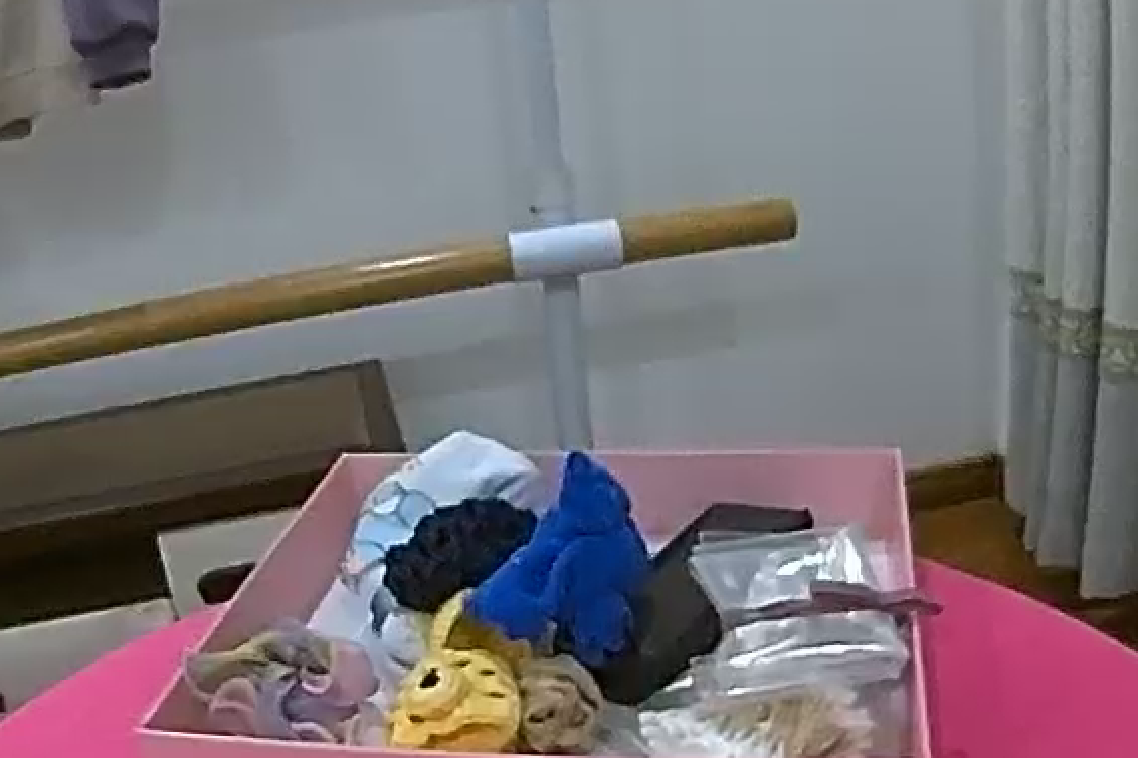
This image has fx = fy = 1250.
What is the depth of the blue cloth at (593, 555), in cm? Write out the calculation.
Real span ~ 7.1 cm
Opposite edges: (531, 647), (628, 504)
Span in the image = sqrt((628 - 531)**2 + (647 - 504)**2) = 173 px
Depth = focal length * real span / span in the image = 1250 * 7.1 / 173 = 51.3 cm
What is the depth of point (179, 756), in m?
0.43
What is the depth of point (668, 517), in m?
0.61
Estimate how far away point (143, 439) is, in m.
1.56
